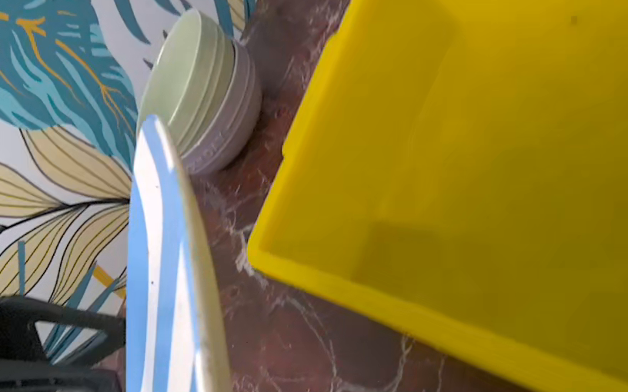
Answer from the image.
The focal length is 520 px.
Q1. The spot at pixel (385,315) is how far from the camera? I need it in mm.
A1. 261 mm.

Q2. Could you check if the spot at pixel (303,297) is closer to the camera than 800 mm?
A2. yes

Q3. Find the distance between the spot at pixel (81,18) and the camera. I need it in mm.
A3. Somewhere near 676 mm.

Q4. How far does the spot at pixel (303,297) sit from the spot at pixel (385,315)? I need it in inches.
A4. They're about 7.6 in apart.

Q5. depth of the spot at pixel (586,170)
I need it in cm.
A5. 32.6 cm, roughly.

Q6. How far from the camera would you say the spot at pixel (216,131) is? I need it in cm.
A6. Maybe 55.4 cm.

